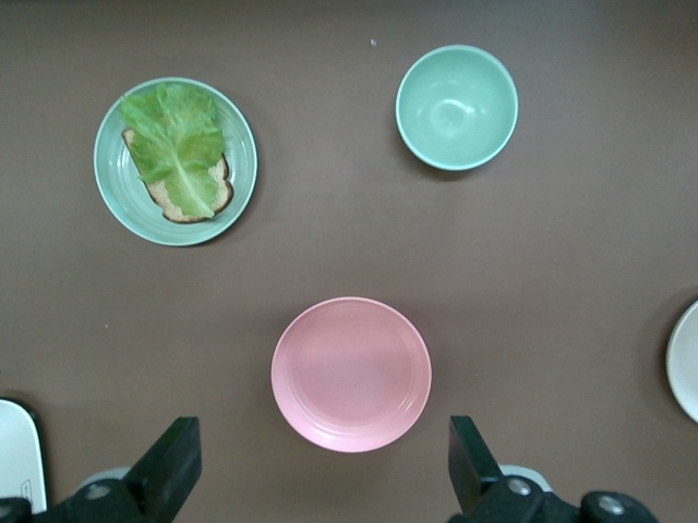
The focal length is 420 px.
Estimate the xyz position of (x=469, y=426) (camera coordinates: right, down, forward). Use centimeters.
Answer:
(3.8, 5.3, 13.8)

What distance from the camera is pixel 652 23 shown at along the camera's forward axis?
50.5cm

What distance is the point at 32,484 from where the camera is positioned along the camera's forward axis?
1.813ft

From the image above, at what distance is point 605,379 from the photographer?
53.8cm

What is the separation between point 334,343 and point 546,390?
0.281 m

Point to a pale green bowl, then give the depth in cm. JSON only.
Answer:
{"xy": [456, 107], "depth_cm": 50.4}

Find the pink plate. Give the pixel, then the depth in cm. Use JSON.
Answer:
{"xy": [351, 374], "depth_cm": 54.8}

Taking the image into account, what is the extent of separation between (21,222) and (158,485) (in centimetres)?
58.4

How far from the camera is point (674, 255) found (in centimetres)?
52.4

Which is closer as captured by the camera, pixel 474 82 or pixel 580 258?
pixel 474 82

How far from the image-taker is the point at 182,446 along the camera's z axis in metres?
0.136

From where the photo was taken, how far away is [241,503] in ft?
1.860

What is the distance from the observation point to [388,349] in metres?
0.543

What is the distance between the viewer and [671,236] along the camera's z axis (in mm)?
522

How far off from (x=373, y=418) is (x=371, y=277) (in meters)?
0.185

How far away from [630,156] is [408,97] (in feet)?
0.941

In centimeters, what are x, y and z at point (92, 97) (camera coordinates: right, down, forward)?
(-33.1, -21.5, 53.3)

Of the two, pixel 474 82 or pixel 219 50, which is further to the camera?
pixel 219 50
